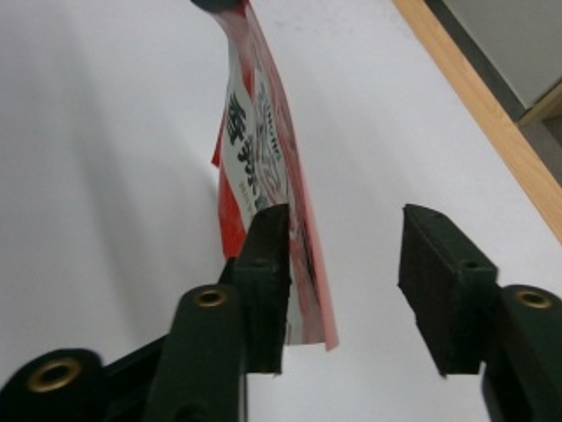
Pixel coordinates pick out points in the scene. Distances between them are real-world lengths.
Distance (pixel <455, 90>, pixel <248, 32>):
16 inches
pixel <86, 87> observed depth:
14 inches
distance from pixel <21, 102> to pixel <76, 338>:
8 inches
